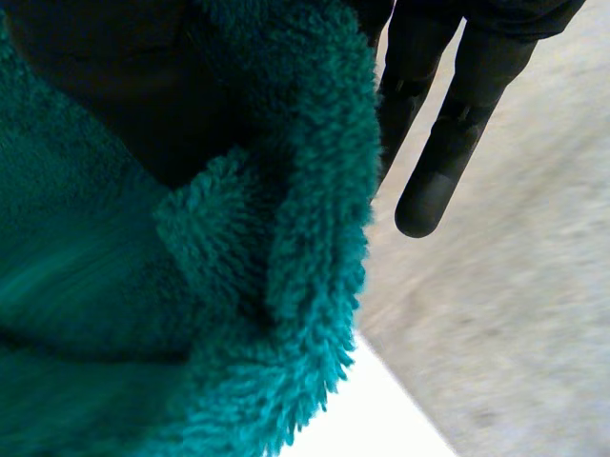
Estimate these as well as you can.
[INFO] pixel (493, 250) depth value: 58.4 cm.
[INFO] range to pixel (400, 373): 60.5 cm.
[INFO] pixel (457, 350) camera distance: 57.7 cm.
